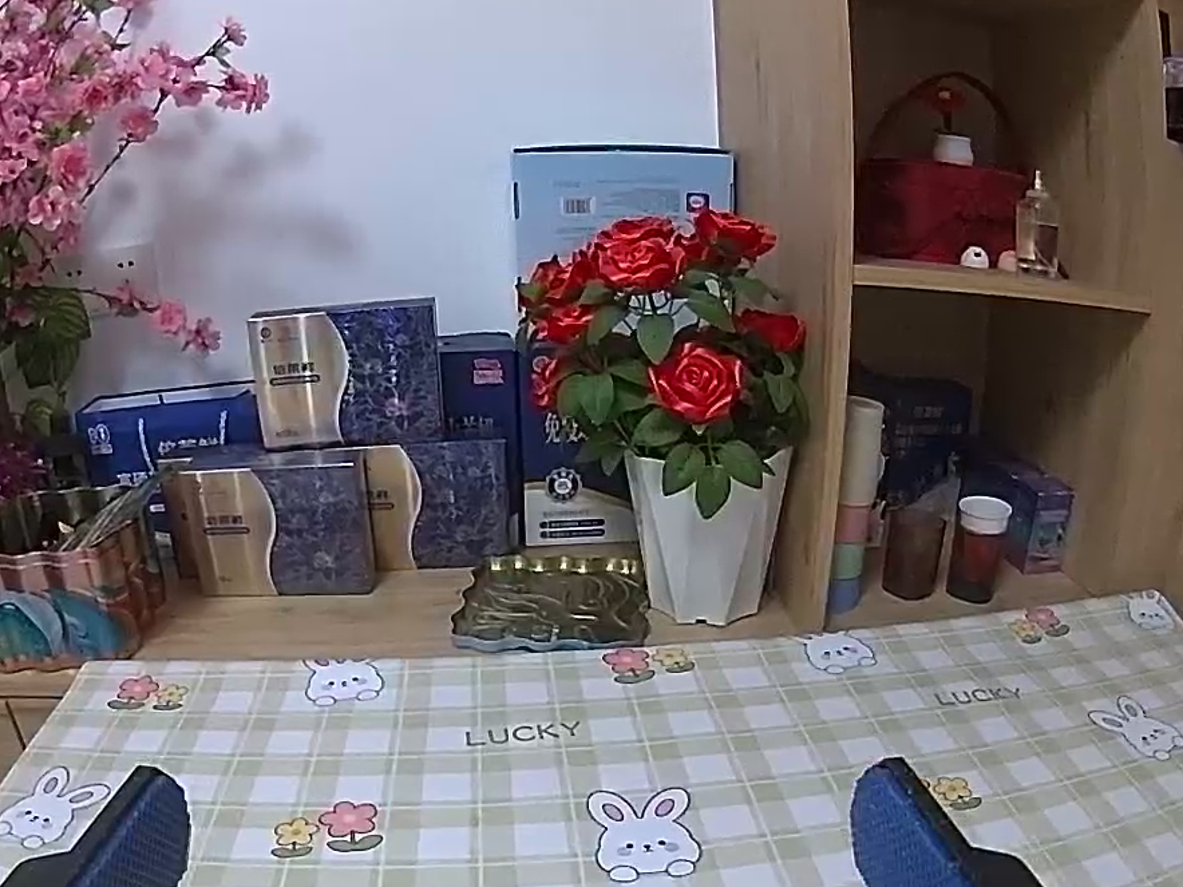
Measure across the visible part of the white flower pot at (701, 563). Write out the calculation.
Physical span ≈ 13.9 cm
Edges: (641, 543), (774, 535)
Apparent span = √((774 - 641)² + (543 - 535)²) = 133 px
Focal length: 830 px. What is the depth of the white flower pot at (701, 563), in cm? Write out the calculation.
Distance from the camera = focal length · physical span / apparent span = 830 · 13.9 / 133 = 86.7 cm
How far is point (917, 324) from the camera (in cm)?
104.1
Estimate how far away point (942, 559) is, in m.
0.933
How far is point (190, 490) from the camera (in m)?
0.923
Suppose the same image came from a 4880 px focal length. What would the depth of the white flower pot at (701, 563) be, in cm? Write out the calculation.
Distance from the camera = focal length · physical span / apparent span = 4880 · 13.9 / 133 = 510.0 cm
